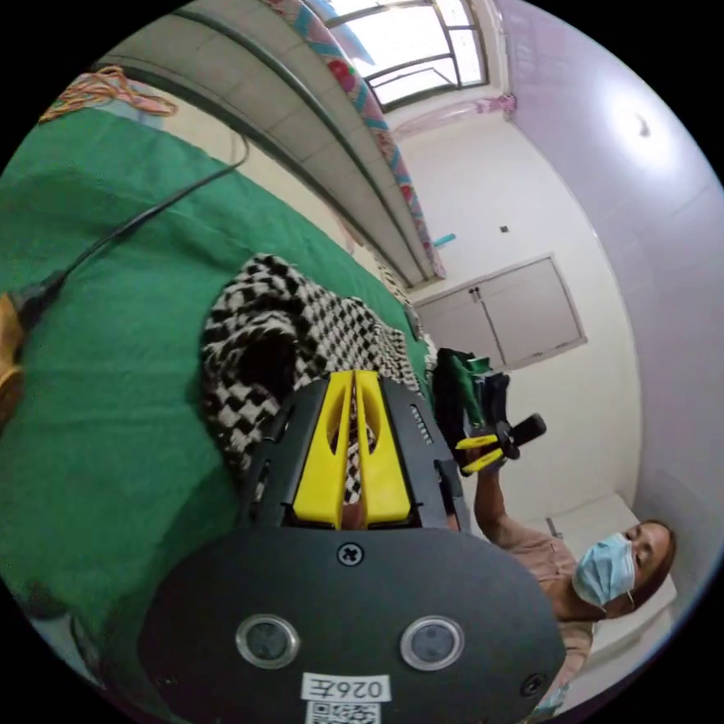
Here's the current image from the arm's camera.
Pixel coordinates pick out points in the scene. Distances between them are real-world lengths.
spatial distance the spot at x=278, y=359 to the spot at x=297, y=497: 12.8 centimetres
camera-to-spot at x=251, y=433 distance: 15.1 centimetres
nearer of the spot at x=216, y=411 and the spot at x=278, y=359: the spot at x=216, y=411
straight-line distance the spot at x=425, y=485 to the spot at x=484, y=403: 91.4 centimetres
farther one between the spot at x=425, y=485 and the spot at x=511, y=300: the spot at x=511, y=300
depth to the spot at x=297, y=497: 6.2 centimetres
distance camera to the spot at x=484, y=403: 84.1 centimetres
